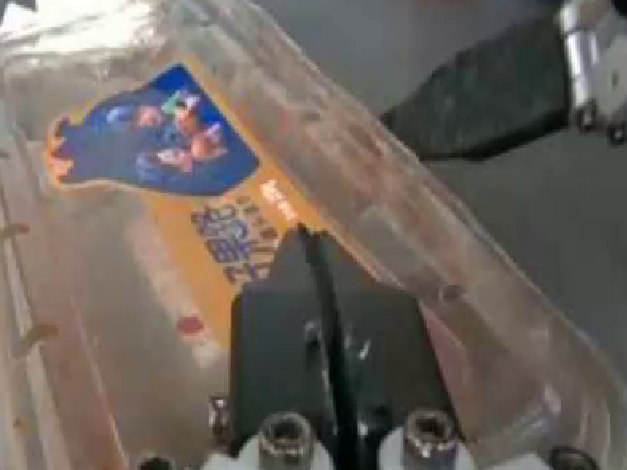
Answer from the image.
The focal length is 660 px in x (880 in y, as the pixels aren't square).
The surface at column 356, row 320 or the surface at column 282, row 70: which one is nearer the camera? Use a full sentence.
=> When the surface at column 356, row 320 and the surface at column 282, row 70 are compared by distance to the camera, the closer is the surface at column 356, row 320.
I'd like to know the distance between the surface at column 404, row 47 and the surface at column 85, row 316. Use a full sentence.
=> A string stretched from the surface at column 404, row 47 to the surface at column 85, row 316 would measure 17.3 centimetres.
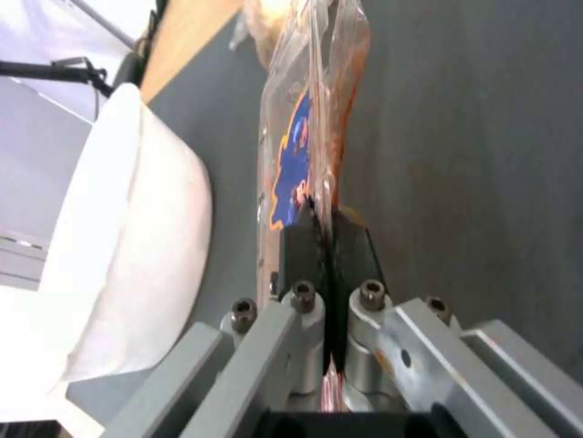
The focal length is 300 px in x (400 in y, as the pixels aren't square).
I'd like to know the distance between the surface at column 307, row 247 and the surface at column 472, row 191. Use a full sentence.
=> A string stretched from the surface at column 307, row 247 to the surface at column 472, row 191 would measure 9.5 centimetres.
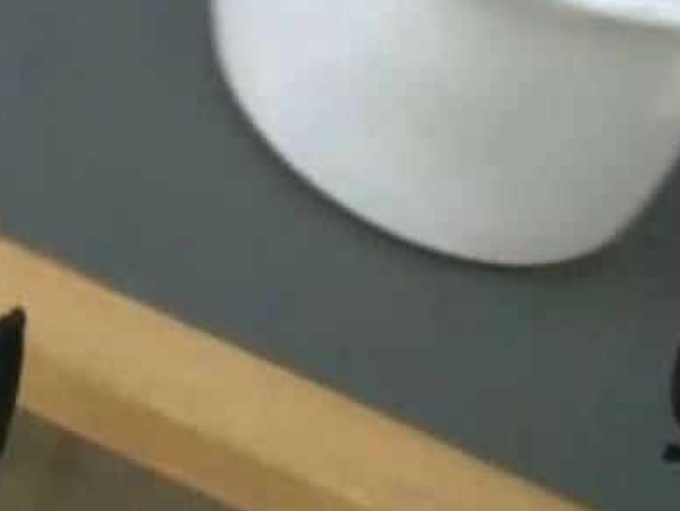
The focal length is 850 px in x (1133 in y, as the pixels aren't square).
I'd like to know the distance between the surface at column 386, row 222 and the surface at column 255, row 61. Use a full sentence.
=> A string stretched from the surface at column 386, row 222 to the surface at column 255, row 61 would measure 6.2 centimetres.
